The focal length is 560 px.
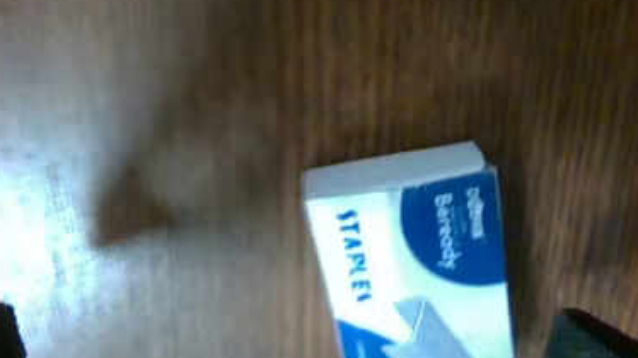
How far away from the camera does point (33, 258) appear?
111mm

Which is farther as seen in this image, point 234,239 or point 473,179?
point 234,239

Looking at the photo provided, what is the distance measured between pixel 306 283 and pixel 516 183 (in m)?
0.04

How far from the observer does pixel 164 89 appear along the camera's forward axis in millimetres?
97

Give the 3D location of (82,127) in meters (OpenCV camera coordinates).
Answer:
(-0.044, -0.010, 0.100)

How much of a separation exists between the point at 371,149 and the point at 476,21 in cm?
2.8

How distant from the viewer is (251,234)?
4.30 inches

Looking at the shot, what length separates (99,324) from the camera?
11.8 centimetres

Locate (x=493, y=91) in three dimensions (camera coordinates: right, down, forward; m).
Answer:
(0.030, -0.015, 0.097)

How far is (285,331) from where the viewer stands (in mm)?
119

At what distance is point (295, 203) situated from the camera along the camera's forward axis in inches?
4.19

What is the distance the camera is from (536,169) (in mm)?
104

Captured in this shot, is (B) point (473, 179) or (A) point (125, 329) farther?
(A) point (125, 329)

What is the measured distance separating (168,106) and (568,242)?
0.263ft

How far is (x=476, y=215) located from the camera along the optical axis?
0.295 ft

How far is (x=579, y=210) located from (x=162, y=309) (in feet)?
0.28

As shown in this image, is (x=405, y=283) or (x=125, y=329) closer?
(x=405, y=283)

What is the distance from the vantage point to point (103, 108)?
98 mm

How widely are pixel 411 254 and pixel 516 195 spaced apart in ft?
0.09

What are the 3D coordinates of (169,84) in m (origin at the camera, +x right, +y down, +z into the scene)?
(-0.027, -0.017, 0.096)
